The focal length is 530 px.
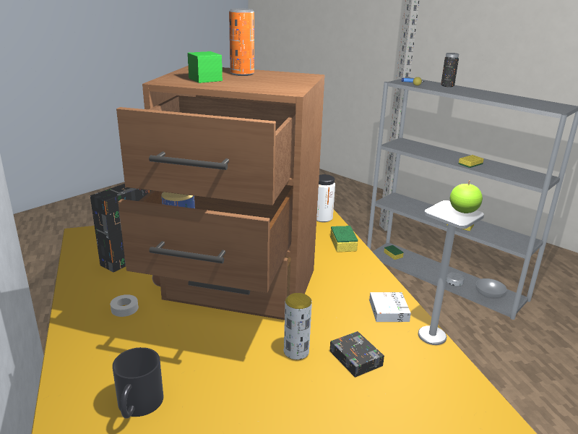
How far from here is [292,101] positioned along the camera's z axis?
39.01 inches

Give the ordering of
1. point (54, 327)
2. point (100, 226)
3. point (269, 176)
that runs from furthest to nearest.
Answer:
point (100, 226) > point (54, 327) > point (269, 176)

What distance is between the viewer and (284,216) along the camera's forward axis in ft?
3.462

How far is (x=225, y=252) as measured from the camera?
962 mm

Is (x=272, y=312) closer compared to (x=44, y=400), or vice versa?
(x=44, y=400)

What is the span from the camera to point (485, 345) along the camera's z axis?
2261mm

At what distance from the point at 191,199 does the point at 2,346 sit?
632mm

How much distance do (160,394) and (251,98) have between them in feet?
1.879

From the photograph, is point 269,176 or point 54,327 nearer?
point 269,176

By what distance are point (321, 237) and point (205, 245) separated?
658 mm

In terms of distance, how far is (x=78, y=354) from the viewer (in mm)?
1083

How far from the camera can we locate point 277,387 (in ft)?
3.327

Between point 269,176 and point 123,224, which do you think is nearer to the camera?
point 269,176

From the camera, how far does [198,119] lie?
0.902 m

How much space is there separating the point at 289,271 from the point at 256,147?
376 millimetres

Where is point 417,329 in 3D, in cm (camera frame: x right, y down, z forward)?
(28.8, 25.2, 118.9)

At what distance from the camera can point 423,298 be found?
257.1 centimetres

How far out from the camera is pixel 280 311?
118.4 cm

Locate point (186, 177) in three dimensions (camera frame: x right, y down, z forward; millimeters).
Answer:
(-186, -71, 954)

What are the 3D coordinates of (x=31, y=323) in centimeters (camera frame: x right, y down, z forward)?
(-78.8, 32.6, 161.9)

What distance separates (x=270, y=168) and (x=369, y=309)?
510mm

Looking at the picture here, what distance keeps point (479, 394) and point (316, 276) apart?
50.5 cm

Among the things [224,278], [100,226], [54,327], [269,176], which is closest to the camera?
[269,176]
